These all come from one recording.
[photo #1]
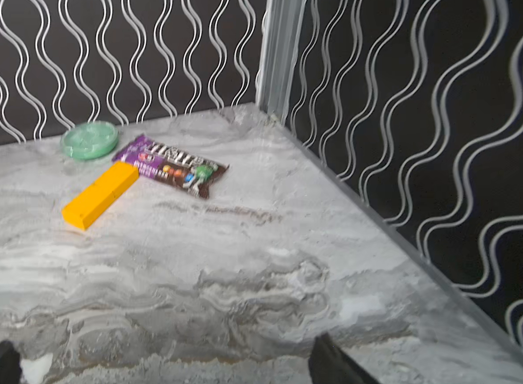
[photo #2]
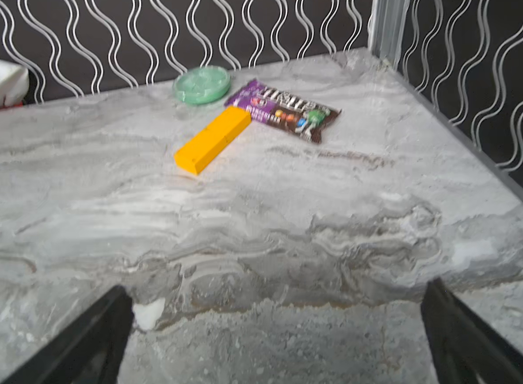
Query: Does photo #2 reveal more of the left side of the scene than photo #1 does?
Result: Yes
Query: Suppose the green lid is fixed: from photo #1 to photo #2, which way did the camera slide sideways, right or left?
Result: Left
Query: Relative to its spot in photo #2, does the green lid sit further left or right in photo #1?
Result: Left
